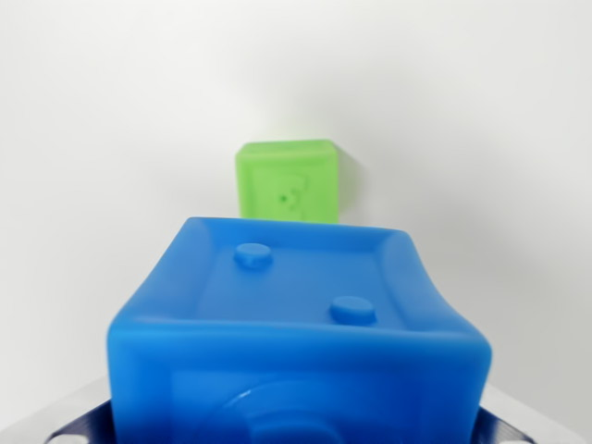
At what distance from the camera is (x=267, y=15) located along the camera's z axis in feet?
0.906

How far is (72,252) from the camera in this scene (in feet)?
1.036

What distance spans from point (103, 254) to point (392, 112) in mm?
212

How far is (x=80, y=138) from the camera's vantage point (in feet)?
0.968

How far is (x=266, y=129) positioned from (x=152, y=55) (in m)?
0.080

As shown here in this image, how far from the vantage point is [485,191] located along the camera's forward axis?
305mm

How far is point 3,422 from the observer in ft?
1.153

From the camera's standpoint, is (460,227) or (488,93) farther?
(460,227)

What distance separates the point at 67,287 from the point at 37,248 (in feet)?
0.106

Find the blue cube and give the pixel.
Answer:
(296, 333)

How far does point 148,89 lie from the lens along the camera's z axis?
0.287m

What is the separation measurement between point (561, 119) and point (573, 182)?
0.138 ft

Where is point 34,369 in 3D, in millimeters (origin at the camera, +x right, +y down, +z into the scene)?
(-194, 105, 339)

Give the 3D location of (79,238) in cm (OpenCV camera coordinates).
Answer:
(-14.9, 1.0, 31.3)

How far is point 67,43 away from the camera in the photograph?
11.01 inches

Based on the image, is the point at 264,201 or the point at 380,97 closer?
the point at 264,201

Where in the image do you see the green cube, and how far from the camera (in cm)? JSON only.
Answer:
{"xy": [286, 180], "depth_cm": 25.4}

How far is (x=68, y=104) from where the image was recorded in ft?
0.950
